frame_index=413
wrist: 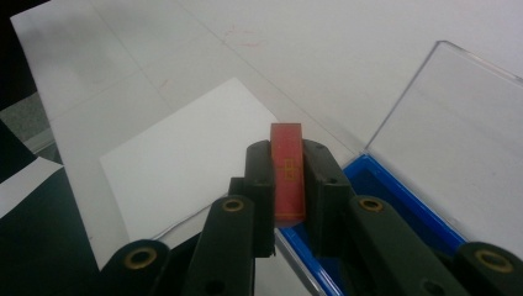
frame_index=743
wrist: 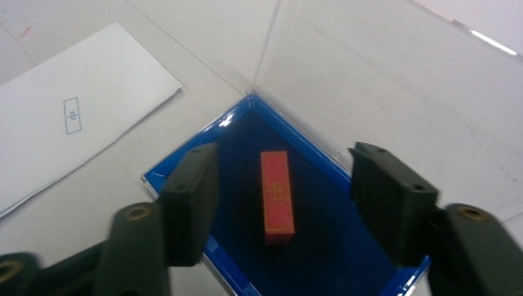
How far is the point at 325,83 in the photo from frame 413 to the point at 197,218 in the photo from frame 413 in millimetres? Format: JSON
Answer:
{"answer_mm": 164}
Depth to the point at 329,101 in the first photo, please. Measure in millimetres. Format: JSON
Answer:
{"answer_mm": 239}
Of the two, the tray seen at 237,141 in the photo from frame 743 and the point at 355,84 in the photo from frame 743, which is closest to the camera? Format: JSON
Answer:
{"answer": "tray seen at 237,141 in the photo from frame 743"}
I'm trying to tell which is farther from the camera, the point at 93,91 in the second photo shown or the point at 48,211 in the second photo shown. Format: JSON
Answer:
{"answer": "point at 93,91 in the second photo shown"}
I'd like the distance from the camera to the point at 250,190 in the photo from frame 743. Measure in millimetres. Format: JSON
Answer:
{"answer_mm": 144}
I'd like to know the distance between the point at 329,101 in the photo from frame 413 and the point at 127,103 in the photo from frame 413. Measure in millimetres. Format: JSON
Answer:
{"answer_mm": 199}
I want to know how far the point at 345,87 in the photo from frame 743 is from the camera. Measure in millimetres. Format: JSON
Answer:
{"answer_mm": 193}
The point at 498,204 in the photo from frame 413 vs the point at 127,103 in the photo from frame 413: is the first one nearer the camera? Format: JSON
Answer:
{"answer": true}
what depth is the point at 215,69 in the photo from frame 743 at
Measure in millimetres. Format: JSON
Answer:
{"answer_mm": 203}
